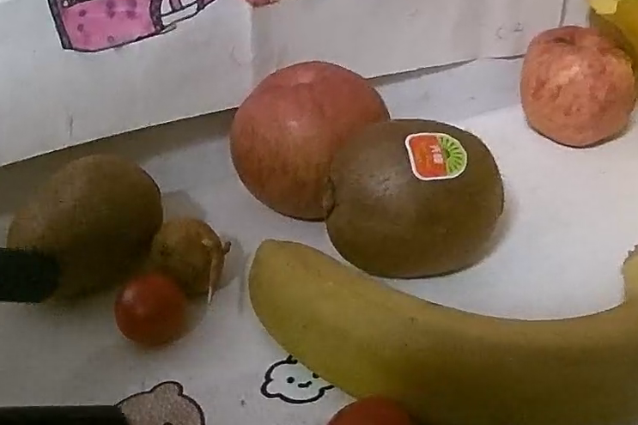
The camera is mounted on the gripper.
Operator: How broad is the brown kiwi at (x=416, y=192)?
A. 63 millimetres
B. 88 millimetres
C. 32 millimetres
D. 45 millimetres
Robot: A
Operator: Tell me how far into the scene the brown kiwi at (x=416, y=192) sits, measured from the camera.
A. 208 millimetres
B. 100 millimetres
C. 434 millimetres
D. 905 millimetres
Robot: A
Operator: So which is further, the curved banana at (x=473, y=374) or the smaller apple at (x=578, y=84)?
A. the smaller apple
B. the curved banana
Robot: A
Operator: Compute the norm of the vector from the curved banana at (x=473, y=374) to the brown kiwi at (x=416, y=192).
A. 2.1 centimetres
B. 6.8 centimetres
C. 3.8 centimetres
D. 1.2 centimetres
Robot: B
